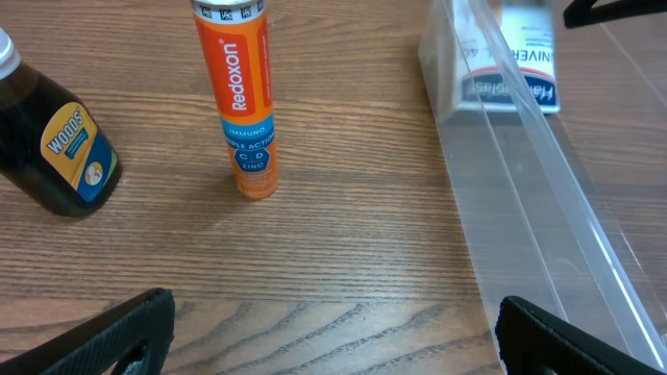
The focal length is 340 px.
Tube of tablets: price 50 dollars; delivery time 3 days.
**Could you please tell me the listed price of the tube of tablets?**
The listed price of the tube of tablets is 50 dollars.

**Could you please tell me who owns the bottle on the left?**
Sorry, the photo can't show that.

**How far away from the viewer does point <573, 358> sit? I need it in millimeters.**
66

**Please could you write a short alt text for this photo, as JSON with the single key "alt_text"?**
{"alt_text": "A dark bottle, an orange tube and a clear plastic container on a wooden surface, seen from a gripper's camera."}

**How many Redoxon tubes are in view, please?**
Just one.

**Check whether the distance from the camera to the orange Redoxon tube at <240, 94> exceeds 300 millimeters. (Y/N)**
N

